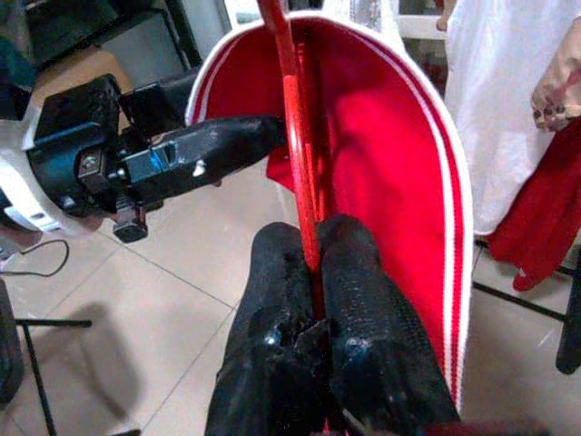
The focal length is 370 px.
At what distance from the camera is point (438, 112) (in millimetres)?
122

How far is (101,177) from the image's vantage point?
0.497 ft

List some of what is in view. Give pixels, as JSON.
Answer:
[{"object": "red hanger", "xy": [296, 135]}]

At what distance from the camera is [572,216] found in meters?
0.646

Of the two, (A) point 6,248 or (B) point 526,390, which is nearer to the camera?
(A) point 6,248

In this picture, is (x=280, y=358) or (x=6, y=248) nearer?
(x=280, y=358)

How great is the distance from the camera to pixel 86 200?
0.161 metres

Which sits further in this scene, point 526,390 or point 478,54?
point 526,390

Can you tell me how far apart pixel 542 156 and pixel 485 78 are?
17.6 cm

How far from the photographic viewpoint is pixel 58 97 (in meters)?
0.172

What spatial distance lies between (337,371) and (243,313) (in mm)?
19

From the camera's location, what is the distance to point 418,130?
128mm

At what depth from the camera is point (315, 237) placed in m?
0.078

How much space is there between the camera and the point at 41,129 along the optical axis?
0.158m

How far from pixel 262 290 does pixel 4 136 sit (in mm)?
147

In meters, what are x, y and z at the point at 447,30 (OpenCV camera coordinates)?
(0.268, -0.313, 0.626)

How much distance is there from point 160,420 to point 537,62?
3.487ft

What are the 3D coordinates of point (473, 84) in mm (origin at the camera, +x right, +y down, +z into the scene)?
(314, -220, 628)
